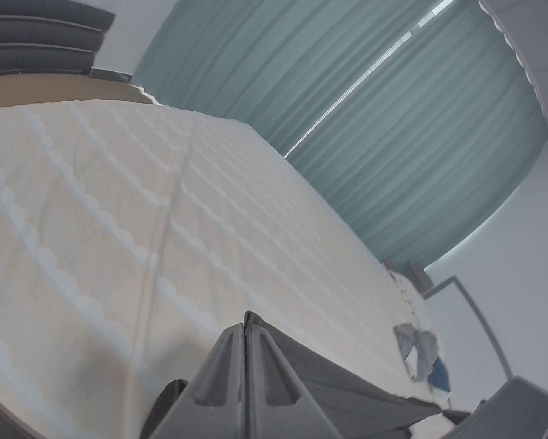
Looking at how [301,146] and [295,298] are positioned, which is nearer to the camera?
[295,298]

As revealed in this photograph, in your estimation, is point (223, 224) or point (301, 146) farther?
point (301, 146)

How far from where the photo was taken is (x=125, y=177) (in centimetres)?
21.8

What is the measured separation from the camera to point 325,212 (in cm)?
100.7

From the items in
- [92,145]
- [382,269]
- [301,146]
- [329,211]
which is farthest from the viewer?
[301,146]

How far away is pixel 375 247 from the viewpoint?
1.69m

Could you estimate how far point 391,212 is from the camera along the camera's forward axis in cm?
152.1

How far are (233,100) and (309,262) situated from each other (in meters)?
1.44

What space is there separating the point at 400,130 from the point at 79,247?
1721 millimetres

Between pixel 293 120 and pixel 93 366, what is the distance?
156.6 centimetres

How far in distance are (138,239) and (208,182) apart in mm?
207

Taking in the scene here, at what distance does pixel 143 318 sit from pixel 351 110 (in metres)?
1.58

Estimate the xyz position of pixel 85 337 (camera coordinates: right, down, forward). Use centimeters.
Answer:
(-13.5, 8.7, 8.7)

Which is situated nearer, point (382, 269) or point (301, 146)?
point (382, 269)

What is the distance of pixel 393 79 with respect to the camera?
3.678 feet

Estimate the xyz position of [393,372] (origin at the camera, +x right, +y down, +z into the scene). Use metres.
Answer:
(0.351, 0.412, 0.415)

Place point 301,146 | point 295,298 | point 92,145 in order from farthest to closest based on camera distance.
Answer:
point 301,146, point 295,298, point 92,145

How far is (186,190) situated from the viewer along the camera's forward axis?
0.30 meters

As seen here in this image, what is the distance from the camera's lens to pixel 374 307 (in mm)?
615

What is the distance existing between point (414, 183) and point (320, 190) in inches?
29.76

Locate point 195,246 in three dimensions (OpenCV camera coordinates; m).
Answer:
(-0.100, 0.034, 0.236)

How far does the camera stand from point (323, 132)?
4.499ft

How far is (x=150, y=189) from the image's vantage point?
24.0 centimetres
